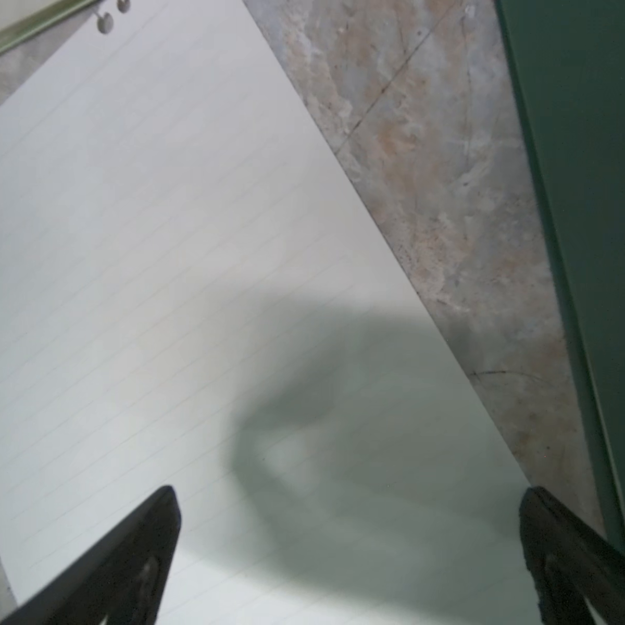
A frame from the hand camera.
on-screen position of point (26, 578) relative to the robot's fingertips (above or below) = Below.
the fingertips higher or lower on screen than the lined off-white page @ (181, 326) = Lower.
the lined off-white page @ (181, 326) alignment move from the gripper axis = Left 5.6 centimetres, up 3.0 centimetres.
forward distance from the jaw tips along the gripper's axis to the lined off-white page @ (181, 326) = 4.1 centimetres.
